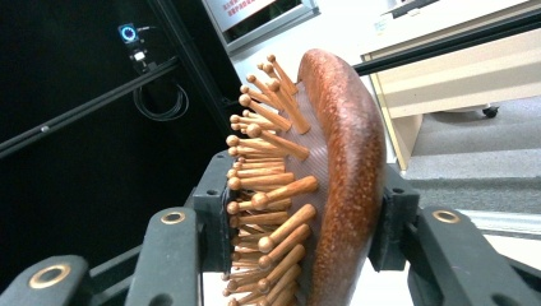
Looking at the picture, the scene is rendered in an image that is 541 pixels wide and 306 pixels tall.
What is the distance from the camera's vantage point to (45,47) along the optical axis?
3.405 ft

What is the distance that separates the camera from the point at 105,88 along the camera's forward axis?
1185mm

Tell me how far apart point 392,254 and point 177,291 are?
0.204 ft

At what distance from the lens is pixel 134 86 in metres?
1.241

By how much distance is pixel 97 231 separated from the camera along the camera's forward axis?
3.851 feet

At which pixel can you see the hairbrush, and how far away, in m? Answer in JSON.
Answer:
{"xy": [338, 166], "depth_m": 0.067}

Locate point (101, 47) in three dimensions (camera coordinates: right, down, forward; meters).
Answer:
(-0.718, -0.448, 1.175)

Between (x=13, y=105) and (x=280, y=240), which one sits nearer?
(x=280, y=240)

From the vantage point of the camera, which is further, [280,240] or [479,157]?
[479,157]

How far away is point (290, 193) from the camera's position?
82mm

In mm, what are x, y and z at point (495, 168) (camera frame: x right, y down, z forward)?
(1019, 74, 1240)

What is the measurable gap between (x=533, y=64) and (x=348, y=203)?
1.324m

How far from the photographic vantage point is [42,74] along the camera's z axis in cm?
103.2

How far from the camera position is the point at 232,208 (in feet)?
0.267

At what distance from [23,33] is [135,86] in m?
0.400

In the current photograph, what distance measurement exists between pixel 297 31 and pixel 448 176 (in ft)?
3.284

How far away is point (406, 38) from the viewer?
1042 millimetres

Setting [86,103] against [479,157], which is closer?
[86,103]
